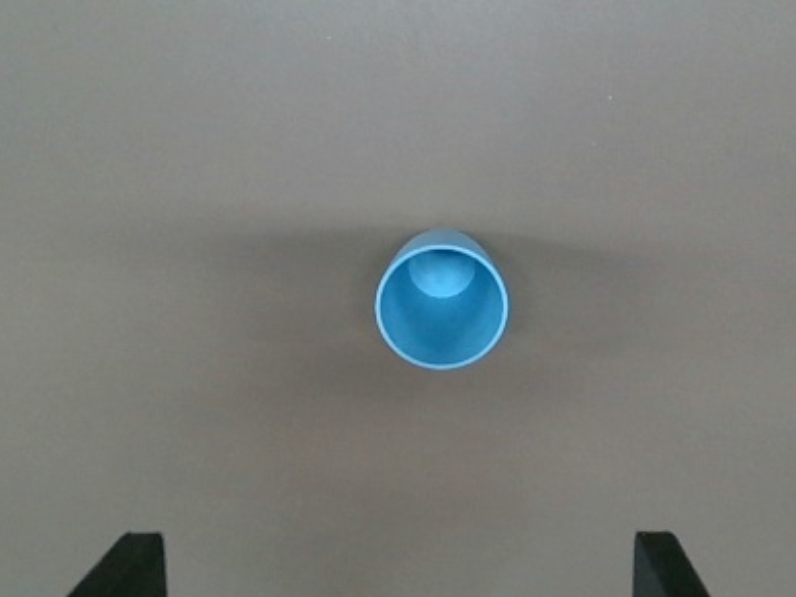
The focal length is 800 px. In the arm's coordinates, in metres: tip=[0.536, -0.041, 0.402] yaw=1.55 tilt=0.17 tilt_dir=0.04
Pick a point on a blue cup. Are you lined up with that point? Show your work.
Blue cup: at (443, 301)
Going straight down, the gripper lands at: (431, 189)
Offset right in the image ≈ 0.007 m
Offset up in the image ≈ -0.080 m
Image right, in the arm's axes = (cos(yaw), sin(yaw)) = (cos(1.55), sin(1.55)) = (0.021, 1.000)
Image up, in the arm's axes = (-sin(yaw), cos(yaw)) = (-1.000, 0.021)
Move = offset right × image right + offset up × image up = 0.007 × (0.021, 1.000) + (-0.080) × (-1.000, 0.021) = (0.080, 0.005) m
Target = tip + move = (0.536, -0.041) + (0.080, 0.005) = (0.616, -0.036) m
Distance to move = √(0.080² + 0.005²) = 0.080 m
Lined up (within 0.02 m)? 0.080 ≥ 0.02, so no
